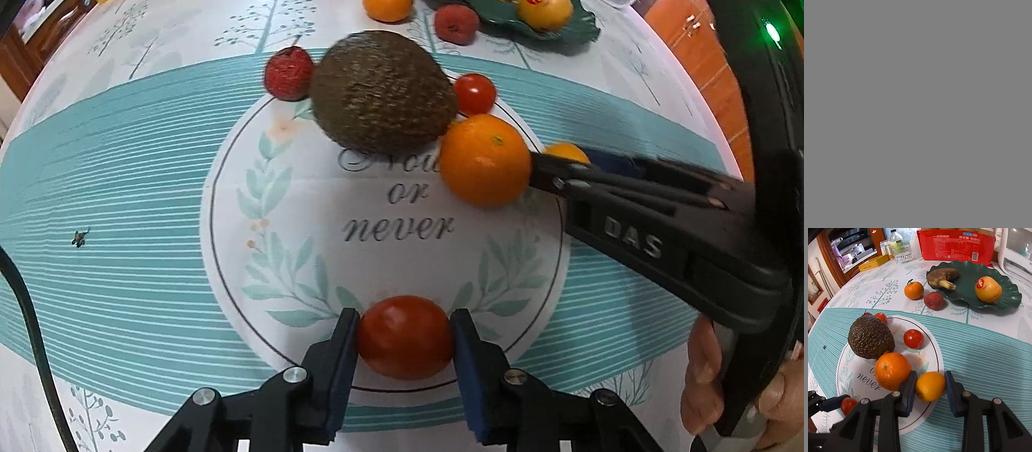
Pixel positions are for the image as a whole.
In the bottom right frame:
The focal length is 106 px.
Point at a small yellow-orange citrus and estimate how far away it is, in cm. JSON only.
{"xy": [930, 386], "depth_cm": 9.7}
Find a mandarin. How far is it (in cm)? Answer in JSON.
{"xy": [913, 290], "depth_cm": 18.1}
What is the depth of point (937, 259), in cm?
32.1
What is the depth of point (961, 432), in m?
0.094
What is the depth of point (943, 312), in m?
0.180
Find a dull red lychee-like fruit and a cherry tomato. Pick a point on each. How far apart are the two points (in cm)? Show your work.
Dull red lychee-like fruit: at (933, 301), depth ≈ 16.4 cm
Cherry tomato: at (913, 338), depth ≈ 13.5 cm
Offset across the image ≈ 6.9 cm
Depth offset = 16.4 − 13.5 = 2.9 cm
Straight-line distance = √(offset across the image² + depth offset²) = √(6.9² + 2.9²) = 7.5 cm
